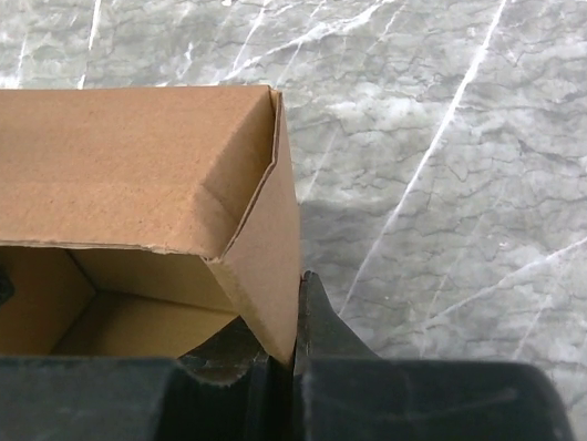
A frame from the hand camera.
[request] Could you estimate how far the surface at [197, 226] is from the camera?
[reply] Approximately 7.5 cm.
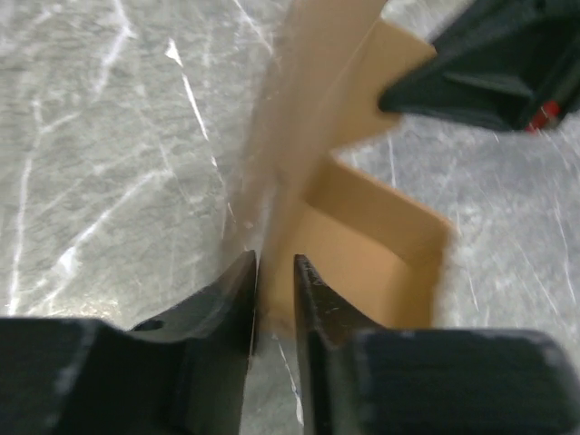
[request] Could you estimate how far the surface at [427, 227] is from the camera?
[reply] Approximately 25.4 cm.
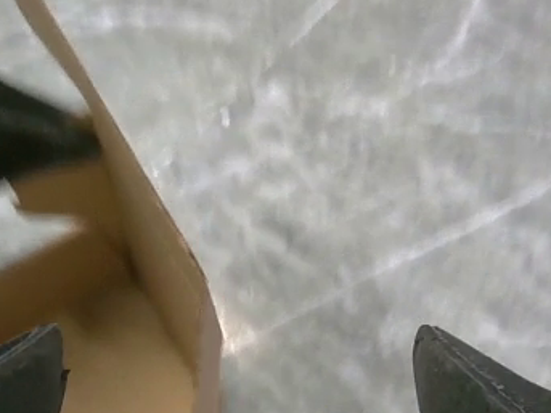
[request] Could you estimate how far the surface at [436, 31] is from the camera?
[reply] Approximately 45.9 cm.
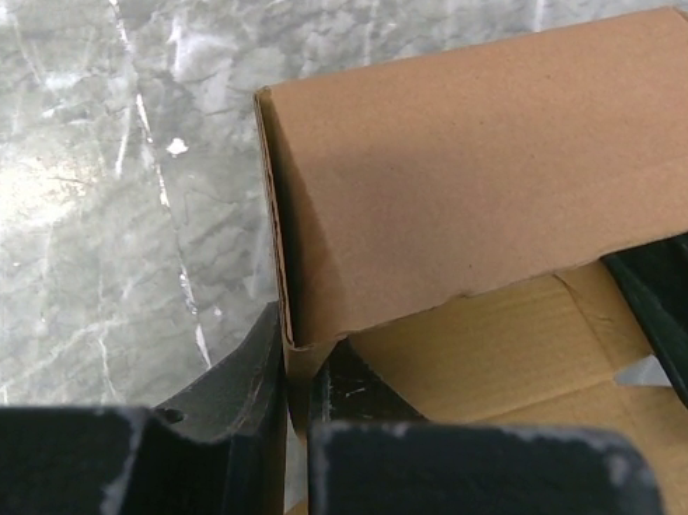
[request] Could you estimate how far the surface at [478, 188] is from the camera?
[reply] Approximately 10.0 cm.
